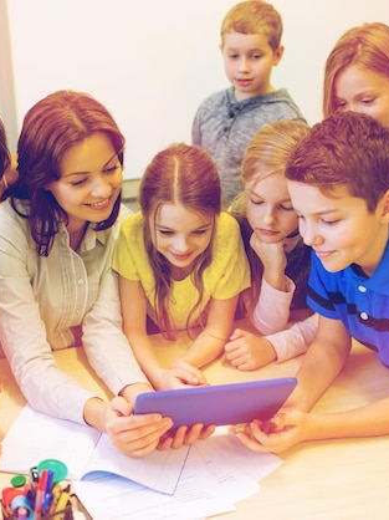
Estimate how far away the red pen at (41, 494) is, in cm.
86.2
